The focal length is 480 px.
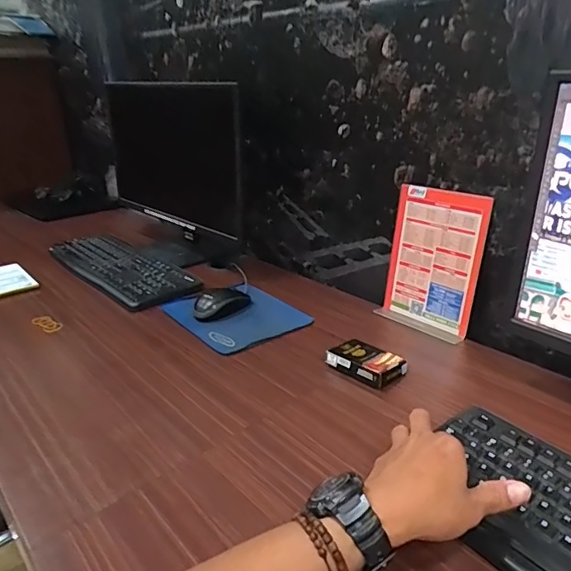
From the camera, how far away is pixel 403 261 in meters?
0.79

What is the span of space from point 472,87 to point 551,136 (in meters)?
0.19

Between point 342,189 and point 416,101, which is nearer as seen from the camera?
point 416,101

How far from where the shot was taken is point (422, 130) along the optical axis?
0.72 metres

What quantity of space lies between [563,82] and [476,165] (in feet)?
0.65

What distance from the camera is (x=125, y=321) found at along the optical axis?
792mm

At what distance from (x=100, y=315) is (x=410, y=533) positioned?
67.5 cm

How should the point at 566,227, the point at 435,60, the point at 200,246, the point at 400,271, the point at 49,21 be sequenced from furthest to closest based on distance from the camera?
the point at 49,21
the point at 200,246
the point at 400,271
the point at 435,60
the point at 566,227

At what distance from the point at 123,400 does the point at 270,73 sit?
64.4 centimetres

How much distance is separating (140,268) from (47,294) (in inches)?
7.25

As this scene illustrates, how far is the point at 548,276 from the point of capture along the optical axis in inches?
21.20

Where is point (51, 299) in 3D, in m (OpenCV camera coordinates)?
(-0.461, 0.027, 0.951)

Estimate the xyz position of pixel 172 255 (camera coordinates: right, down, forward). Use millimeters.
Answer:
(-248, -66, 1056)

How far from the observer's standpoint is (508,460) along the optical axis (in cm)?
46.6

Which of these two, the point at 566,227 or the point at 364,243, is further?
the point at 364,243

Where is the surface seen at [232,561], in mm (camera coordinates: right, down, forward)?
(-34, 177, 309)

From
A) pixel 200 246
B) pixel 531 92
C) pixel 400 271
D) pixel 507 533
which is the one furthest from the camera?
pixel 200 246

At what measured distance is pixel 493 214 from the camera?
0.67m

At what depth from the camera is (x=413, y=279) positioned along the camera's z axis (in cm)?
78.0

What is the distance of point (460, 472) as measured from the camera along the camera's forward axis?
37.2 cm

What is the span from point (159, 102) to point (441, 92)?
28.30 inches

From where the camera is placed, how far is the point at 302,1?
0.83 meters

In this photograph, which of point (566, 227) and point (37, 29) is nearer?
point (566, 227)
